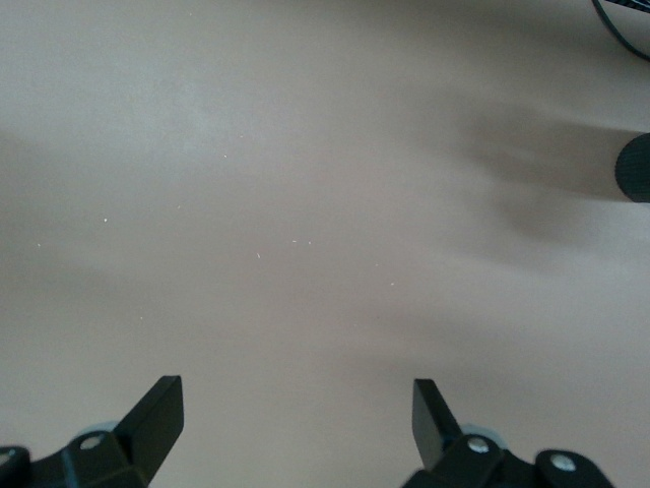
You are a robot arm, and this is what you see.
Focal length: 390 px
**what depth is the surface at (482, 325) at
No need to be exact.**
approx. 56 cm

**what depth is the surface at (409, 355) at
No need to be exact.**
approx. 57 cm

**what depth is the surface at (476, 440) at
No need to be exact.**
approx. 11 cm

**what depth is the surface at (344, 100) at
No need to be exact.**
approx. 53 cm

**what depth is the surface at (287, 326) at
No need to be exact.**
approx. 56 cm

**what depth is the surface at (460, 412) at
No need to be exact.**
approx. 58 cm

